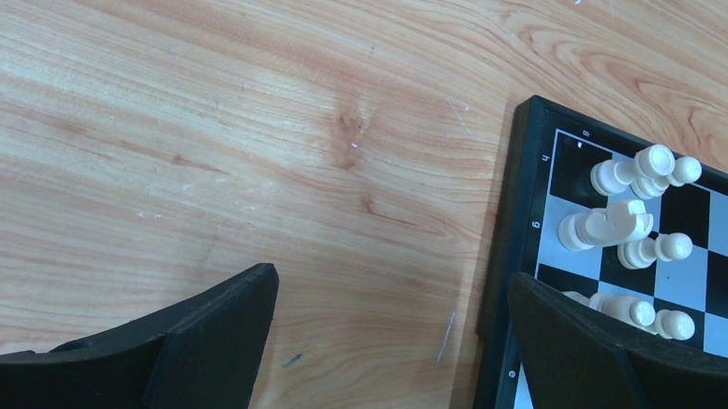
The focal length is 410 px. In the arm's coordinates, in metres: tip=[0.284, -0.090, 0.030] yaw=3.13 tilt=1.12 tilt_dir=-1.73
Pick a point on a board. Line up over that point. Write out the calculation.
Board: at (720, 284)
Going straight down, the gripper lands at: (377, 283)
Offset right in the image ≈ 0.171 m
Offset up in the image ≈ 0.004 m
Image right, in the arm's axes = (cos(yaw), sin(yaw)) = (cos(3.13), sin(3.13)) = (-1.000, 0.012)
Image up, in the arm's axes = (-sin(yaw), cos(yaw)) = (-0.012, -1.000)
Move = offset right × image right + offset up × image up = 0.171 × (-1.000, 0.012) + 0.004 × (-0.012, -1.000) = (-0.171, -0.002) m
Goal = tip + move = (0.284, -0.090) + (-0.171, -0.002) = (0.113, -0.092) m
Length of the move = √((-0.171)² + (-0.002)²) = 0.171 m
Lined up before moving (within 0.02 m)? 0.171 ≥ 0.02, so no
